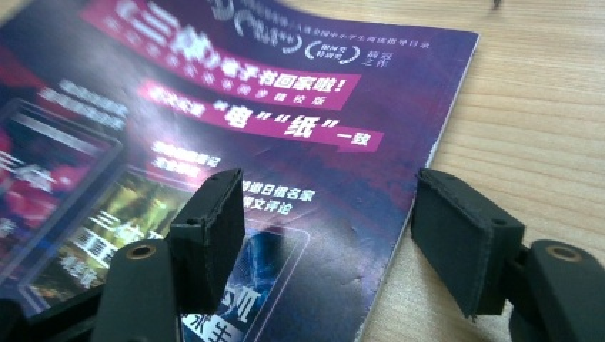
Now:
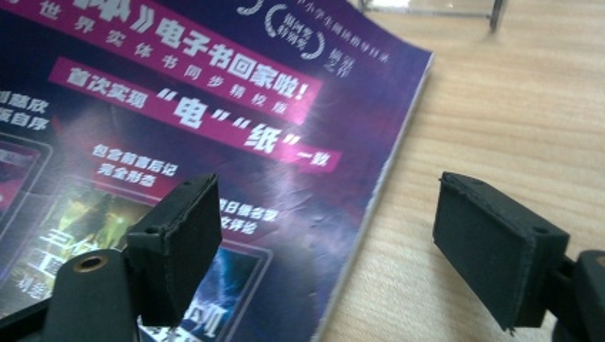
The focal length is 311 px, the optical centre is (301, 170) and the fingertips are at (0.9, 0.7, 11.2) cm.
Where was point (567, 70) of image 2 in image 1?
[574, 44]
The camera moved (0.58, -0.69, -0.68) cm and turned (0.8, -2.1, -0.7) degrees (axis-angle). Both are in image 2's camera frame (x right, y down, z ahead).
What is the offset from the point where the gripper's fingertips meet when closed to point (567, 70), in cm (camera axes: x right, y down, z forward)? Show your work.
Match in image 1: (574, 44)
Lens distortion: small
Corrected for the turn = (574, 44) rotated by (-0.8, 2.1, 0.7) degrees = (595, 48)
Parallax in x = 595 - 567 = 28 px
Pixels from centre = 595 - 301 = 294 px
Depth = (focal length * move right - pixels from centre * move ahead) / parallax = (311 * 0.58 - 294 * (-0.68)) / 28 = (180.38 - (-199.92)) / 28 = 380.3 / 28 = 13.6 cm
Right of the camera = (x - centre x) * depth / focal length = (567 - 301) * 13.6 / 311 = 11.6 cm
Down from the camera = (y - centre y) * depth / focal length = (70 - 170) * 13.6 / 311 = -4.4 cm
Offset = (right, down, depth) - fingertips = (11.6, -4.4, 13.6) - (0.9, 0.7, 11.2) = (10.7, -5.1, 2.4) cm
Between the fingers? no
